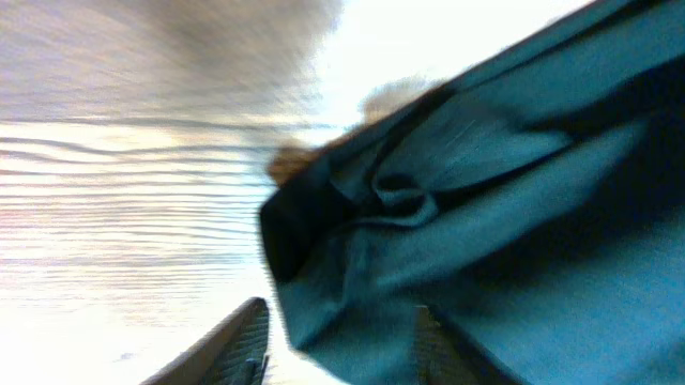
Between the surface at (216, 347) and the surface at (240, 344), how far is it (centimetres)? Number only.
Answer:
0.6
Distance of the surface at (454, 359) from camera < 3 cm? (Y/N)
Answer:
N.
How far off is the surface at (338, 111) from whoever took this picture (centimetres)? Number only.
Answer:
12.6
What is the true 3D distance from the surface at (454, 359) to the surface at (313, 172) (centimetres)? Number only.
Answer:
9.3
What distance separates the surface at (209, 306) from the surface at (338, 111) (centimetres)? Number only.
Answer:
13.8
